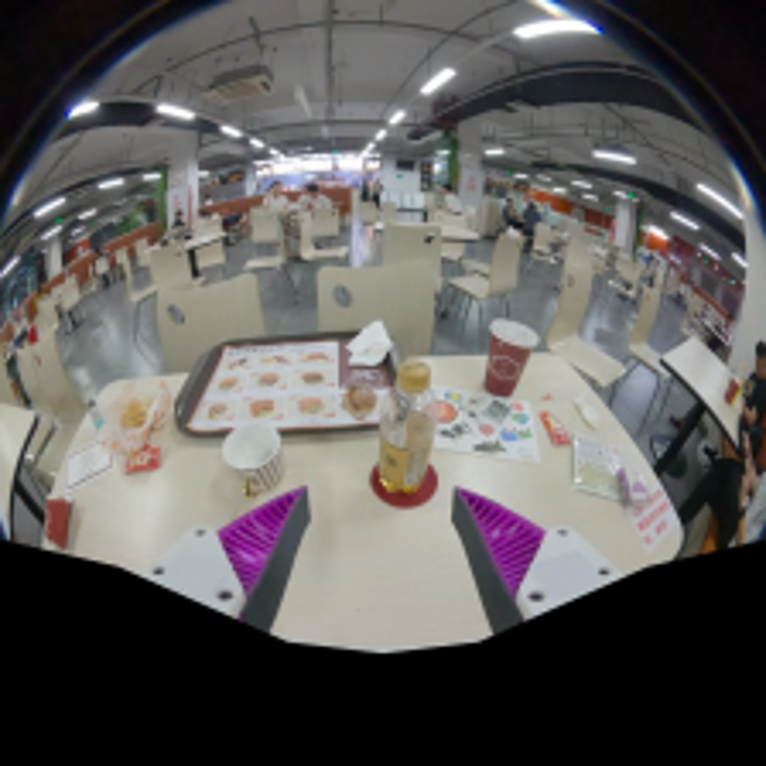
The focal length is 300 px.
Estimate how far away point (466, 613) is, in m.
0.24
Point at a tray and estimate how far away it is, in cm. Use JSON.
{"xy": [196, 381], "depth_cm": 49.8}
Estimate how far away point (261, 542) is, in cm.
9.3
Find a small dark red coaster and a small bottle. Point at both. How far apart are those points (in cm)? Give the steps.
Small dark red coaster: at (429, 483), depth ≈ 38.3 cm
Small bottle: at (408, 412), depth ≈ 28.8 cm
Offset in the image plane ≈ 11.4 cm
Depth offset = 38.3 - 28.8 = 9.5 cm
Distance = √(offset in the image plane² + depth offset²) = √(11.4² + 9.5²) = 14.8 cm
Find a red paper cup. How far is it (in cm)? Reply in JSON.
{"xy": [511, 343], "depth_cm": 46.2}
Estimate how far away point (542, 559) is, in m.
0.07
